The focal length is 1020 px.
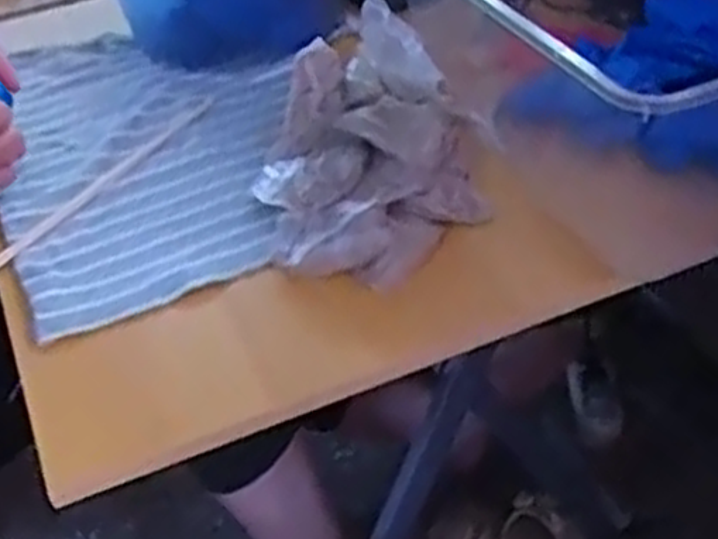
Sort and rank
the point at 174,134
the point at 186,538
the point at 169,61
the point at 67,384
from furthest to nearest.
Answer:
the point at 186,538, the point at 169,61, the point at 174,134, the point at 67,384

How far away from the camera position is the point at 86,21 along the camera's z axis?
1074 millimetres

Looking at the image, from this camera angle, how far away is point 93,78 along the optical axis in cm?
93.9

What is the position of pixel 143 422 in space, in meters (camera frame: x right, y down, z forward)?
(-0.114, 0.081, 0.549)

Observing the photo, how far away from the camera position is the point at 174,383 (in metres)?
0.568

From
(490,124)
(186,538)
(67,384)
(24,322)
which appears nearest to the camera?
(67,384)

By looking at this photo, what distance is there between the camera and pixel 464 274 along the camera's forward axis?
0.632 meters

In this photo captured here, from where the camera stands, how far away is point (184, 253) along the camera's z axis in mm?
675

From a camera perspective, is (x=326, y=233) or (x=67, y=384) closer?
(x=67, y=384)

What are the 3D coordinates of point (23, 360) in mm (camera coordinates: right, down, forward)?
(-194, 53, 603)

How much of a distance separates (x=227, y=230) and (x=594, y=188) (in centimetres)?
24.9

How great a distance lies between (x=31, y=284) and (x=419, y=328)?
0.252 m

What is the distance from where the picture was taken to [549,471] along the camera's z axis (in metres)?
1.186

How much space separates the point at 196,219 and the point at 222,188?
0.043m

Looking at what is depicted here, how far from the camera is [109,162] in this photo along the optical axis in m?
0.788

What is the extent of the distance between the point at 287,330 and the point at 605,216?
0.729 feet

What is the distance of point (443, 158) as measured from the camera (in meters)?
0.687

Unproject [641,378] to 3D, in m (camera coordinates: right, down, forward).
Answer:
(0.346, 0.134, 1.240)

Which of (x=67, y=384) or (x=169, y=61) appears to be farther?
(x=169, y=61)

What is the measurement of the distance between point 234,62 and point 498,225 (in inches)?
14.60

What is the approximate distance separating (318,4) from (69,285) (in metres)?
0.431

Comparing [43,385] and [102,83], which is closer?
[43,385]

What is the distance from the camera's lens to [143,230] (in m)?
0.702
